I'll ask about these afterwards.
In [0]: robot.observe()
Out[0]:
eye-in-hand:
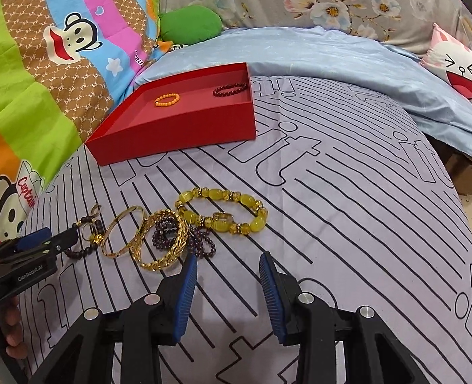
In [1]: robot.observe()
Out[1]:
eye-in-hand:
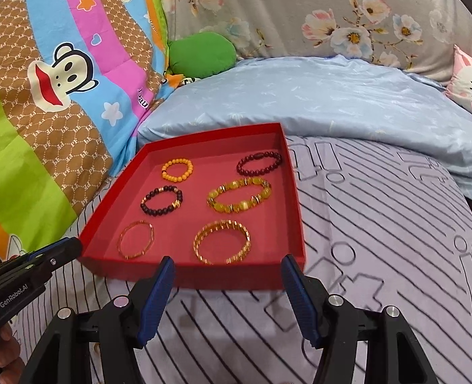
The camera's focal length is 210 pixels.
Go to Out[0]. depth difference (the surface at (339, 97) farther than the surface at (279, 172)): 4.4 in.
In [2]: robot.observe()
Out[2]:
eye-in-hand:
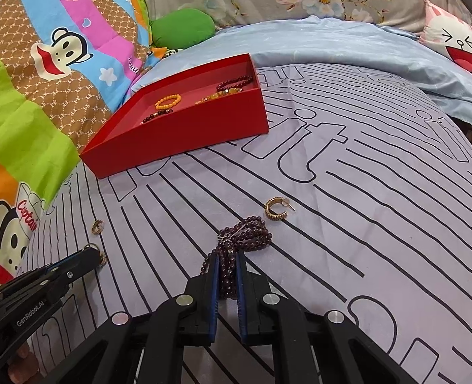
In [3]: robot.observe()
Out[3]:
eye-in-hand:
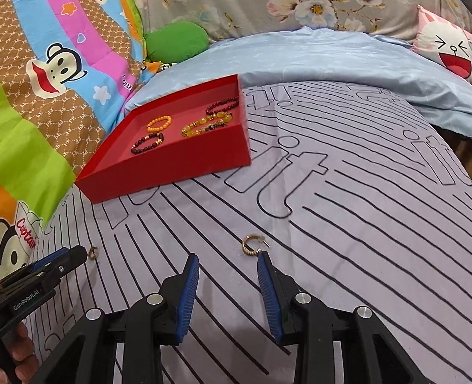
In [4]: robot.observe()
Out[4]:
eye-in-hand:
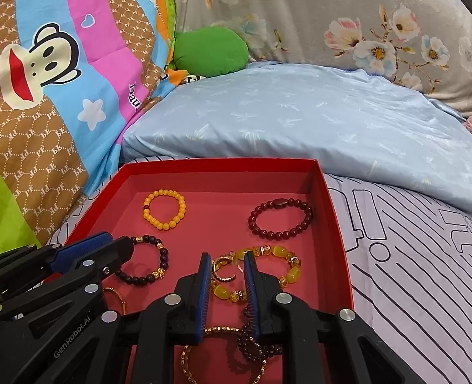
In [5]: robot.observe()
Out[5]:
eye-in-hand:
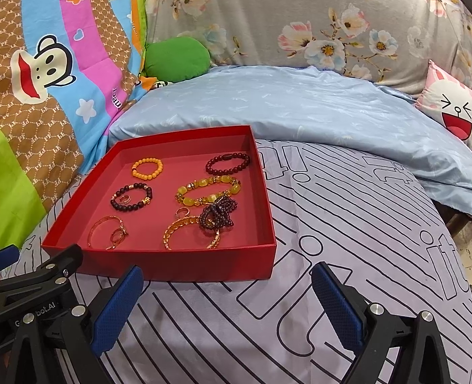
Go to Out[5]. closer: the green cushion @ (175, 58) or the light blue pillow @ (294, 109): The light blue pillow.
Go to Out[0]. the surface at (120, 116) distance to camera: 13.0 in.
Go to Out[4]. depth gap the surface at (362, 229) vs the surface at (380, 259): 1.2 in.
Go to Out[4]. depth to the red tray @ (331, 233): 5.9 in.
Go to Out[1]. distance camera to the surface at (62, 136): 11.9 in.
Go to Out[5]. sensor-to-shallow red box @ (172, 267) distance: 6.1 in.
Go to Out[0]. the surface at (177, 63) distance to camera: 20.6 in.
